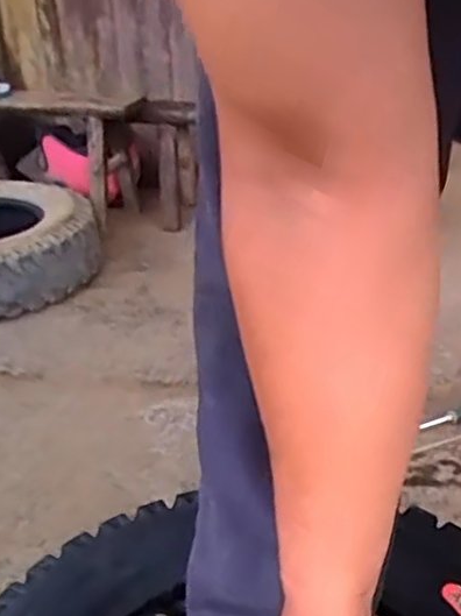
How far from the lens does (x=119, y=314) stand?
1.578 meters

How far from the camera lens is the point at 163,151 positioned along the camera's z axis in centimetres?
204.9

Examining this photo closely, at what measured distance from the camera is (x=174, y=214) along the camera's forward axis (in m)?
2.066

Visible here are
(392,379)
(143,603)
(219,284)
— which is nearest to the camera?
(392,379)

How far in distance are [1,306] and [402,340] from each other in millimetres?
1347

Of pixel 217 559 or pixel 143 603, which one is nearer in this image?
pixel 217 559

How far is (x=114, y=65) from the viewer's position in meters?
2.358

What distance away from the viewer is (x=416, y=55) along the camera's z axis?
1.003 feet

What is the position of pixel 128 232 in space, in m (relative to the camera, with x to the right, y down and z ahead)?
(-0.265, -0.189, 2.064)

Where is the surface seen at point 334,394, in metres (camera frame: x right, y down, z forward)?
(0.048, 0.040, 0.341)

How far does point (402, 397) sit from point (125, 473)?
32.42 inches

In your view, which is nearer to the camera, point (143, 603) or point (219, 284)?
point (219, 284)

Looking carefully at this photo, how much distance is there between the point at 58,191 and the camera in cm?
180.8

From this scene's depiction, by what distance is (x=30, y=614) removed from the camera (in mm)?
639

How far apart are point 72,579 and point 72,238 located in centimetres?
110.2

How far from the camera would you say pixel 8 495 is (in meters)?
1.085

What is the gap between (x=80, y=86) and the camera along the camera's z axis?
7.911 feet

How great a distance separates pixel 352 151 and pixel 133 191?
6.134ft

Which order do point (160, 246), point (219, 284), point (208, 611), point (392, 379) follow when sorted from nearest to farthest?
point (392, 379), point (219, 284), point (208, 611), point (160, 246)

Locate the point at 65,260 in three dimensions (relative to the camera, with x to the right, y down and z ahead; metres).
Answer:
(-0.345, -0.093, 1.648)

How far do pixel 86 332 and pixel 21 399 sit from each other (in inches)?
8.47

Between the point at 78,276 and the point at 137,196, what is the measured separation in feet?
1.683

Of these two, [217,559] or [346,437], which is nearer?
[346,437]
